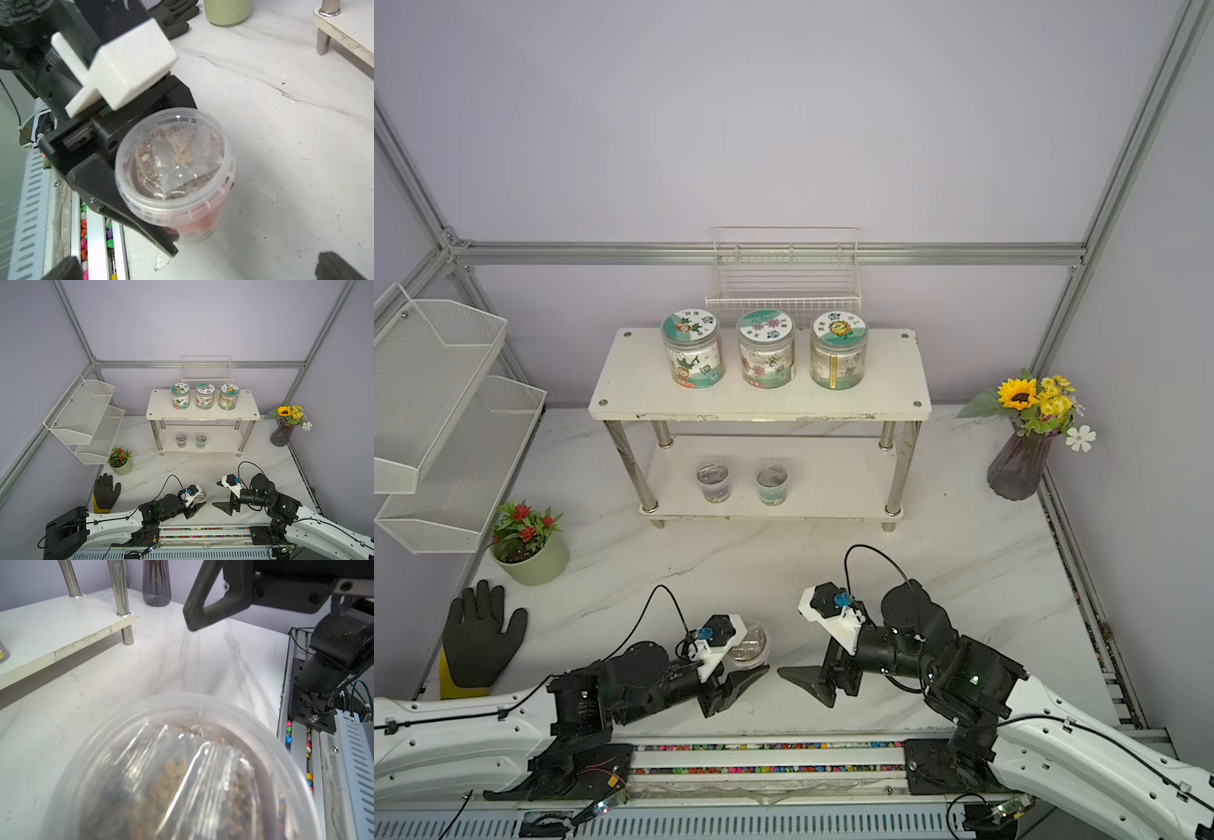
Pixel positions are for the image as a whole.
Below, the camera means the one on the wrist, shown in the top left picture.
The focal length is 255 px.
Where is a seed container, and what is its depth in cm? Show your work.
Location: (176, 168)
Opposite edges: (152, 223), (200, 110)
Span in pixels = sqrt((200 - 152)^2 + (223 - 110)^2) = 123 px
Physical span ≈ 6.7 cm
Depth = focal length * physical span / span in pixels = 255 * 6.7 / 123 = 13.9 cm
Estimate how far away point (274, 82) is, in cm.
40.6
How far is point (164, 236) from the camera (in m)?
0.161
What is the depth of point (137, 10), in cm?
10.7
